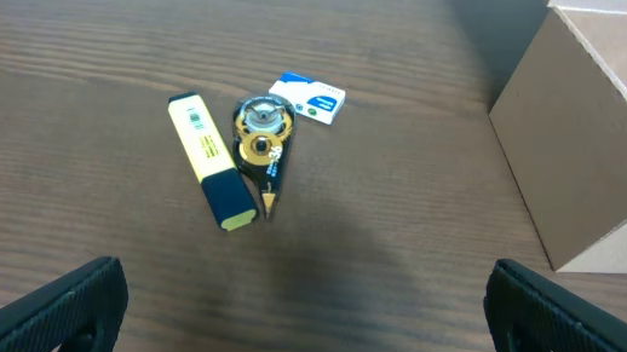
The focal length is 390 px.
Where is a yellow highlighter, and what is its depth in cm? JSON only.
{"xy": [229, 196], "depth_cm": 23.7}
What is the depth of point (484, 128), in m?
0.313
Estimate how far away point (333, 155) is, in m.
0.283
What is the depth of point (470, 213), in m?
0.260
